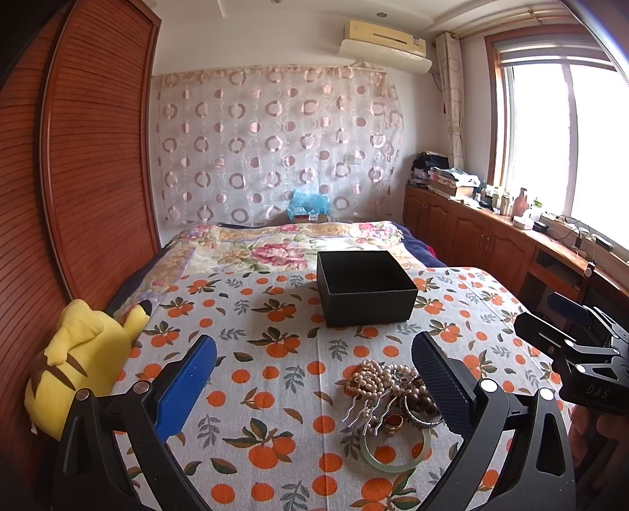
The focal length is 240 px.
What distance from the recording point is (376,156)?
6.599ft

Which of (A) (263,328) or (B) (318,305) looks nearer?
(A) (263,328)

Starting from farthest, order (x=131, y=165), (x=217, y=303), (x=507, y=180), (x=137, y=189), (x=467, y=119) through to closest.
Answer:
(x=467, y=119) > (x=507, y=180) > (x=137, y=189) > (x=131, y=165) > (x=217, y=303)

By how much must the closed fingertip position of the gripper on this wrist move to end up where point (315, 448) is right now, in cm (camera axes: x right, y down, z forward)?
(0.1, 12.9, 4.4)

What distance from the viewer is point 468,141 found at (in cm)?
165.9

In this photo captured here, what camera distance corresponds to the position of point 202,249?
1.18m

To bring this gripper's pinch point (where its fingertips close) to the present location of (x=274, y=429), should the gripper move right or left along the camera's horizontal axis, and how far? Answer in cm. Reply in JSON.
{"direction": "left", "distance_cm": 3.8}

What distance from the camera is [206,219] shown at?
204.0cm

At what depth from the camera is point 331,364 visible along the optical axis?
267 mm

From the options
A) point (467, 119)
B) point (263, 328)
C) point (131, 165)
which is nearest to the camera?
point (263, 328)

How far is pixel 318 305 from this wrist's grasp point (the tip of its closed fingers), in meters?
0.24

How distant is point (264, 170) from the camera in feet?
6.41

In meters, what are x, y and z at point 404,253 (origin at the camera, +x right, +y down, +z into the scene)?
(0.497, -0.079, 1.265)

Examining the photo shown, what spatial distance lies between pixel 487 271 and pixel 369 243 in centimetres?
84.0

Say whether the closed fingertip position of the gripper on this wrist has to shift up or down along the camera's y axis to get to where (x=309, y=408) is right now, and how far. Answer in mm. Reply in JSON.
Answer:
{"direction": "down", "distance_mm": 107}

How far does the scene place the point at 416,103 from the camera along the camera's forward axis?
71.51 inches

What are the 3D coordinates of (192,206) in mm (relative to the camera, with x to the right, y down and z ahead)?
(-1109, -553, 1958)

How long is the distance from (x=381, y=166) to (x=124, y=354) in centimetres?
225.1

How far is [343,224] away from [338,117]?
3.552 ft

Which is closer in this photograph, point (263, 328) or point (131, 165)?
point (263, 328)

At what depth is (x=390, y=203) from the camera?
2231 mm

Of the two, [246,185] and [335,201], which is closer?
[246,185]

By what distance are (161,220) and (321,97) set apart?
1.84m

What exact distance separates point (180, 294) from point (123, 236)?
0.78 m

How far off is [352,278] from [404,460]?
12.18 inches

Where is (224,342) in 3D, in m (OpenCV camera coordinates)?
(-0.117, 0.098, 0.289)

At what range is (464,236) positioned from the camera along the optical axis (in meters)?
1.50
